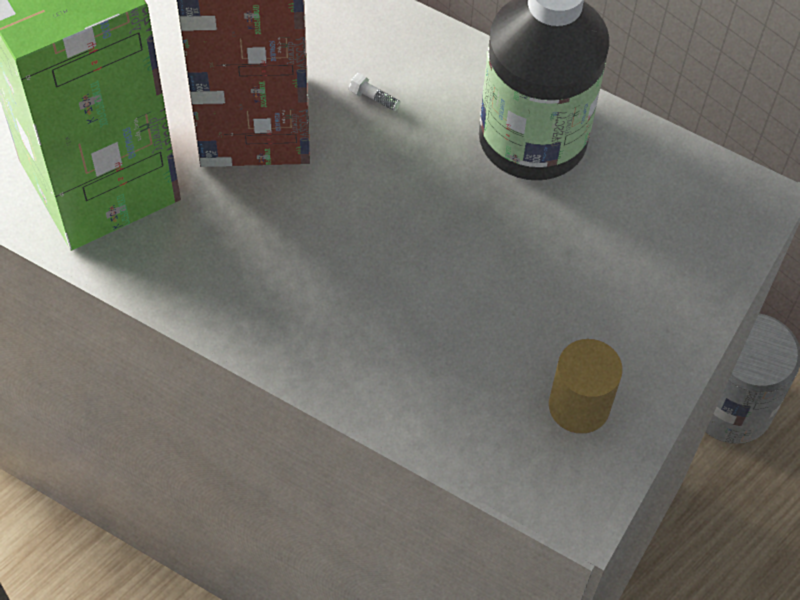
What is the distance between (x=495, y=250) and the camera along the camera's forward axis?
0.972 meters

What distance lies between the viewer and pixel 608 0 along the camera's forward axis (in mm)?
1695

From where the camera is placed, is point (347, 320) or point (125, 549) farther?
point (125, 549)

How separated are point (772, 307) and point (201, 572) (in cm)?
81.2

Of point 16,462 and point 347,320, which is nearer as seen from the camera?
point 347,320

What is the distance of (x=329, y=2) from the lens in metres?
1.061

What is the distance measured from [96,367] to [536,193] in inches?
11.98

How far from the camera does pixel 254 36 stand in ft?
2.913

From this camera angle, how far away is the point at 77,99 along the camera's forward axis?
85.4cm

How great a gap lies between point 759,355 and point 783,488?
0.136m

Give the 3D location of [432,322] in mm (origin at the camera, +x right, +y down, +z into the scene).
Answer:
(19, 13, 947)

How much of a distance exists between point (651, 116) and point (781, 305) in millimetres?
850

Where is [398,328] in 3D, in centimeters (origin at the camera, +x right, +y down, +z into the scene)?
(-0.1, 1.7, 94.5)

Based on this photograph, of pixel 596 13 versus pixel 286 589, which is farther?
pixel 286 589

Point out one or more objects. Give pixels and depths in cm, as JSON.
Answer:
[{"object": "box", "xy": [87, 111], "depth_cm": 86.7}, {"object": "cylinder", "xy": [585, 385], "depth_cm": 87.6}]

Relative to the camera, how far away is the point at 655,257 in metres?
0.973

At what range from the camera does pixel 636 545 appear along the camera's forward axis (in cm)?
113.1

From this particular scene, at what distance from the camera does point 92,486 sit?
4.200 ft
